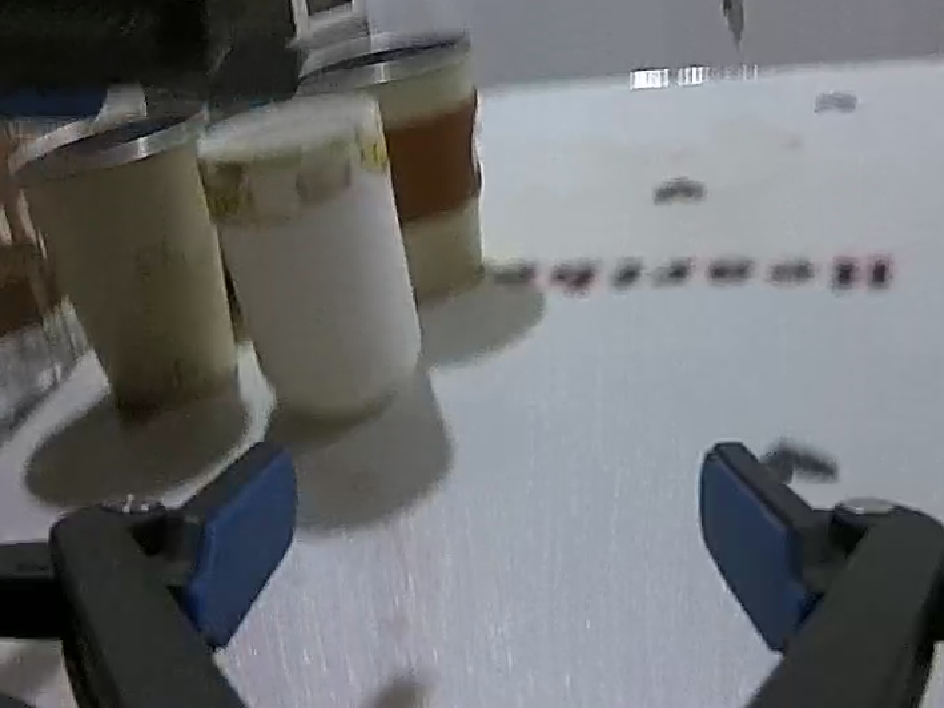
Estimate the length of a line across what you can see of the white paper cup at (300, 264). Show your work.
True size ≈ 5.8 cm
Endpoints: (232, 279), (401, 242)
Size in pixels = √((401 − 232)² + (279 − 242)²) = 173 px
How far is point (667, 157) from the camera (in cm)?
55.5
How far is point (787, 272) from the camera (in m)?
0.39
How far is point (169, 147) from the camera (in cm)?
33.6
